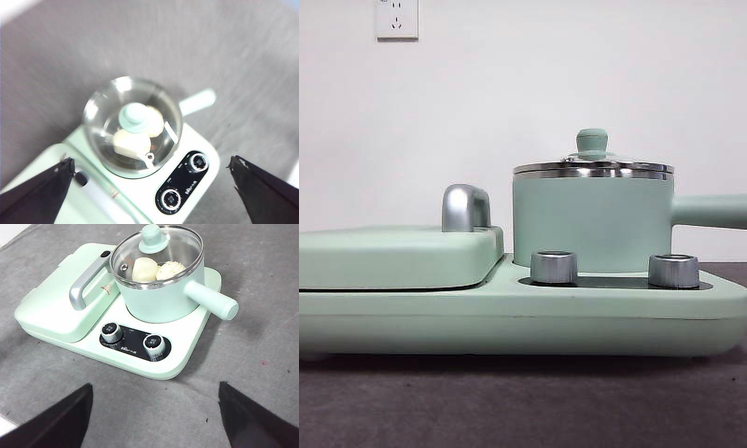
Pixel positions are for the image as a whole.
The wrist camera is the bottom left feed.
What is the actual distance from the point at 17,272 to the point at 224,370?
26.68 inches

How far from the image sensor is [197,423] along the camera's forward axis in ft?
1.209

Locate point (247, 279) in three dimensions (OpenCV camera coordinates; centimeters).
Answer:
(20.8, -12.0, 52.9)

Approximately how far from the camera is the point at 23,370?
1.679 ft

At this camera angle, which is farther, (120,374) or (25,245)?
(25,245)

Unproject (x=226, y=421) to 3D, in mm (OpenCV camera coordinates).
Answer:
(33, 37, 110)

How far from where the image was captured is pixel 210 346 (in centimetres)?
44.7

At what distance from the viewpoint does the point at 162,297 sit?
0.385 meters

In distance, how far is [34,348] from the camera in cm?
54.3

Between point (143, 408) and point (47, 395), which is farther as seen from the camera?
point (47, 395)

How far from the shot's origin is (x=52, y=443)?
0.281 feet

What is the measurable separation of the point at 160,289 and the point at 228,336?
16.4cm

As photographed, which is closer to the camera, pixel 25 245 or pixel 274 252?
pixel 274 252

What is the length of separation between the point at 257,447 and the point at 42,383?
0.465 m

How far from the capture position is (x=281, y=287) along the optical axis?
19.41 inches

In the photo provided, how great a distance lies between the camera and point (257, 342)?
430 millimetres

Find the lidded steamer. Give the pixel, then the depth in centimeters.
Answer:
(161, 292), 37.7 centimeters

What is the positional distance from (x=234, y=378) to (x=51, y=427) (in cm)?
35.9
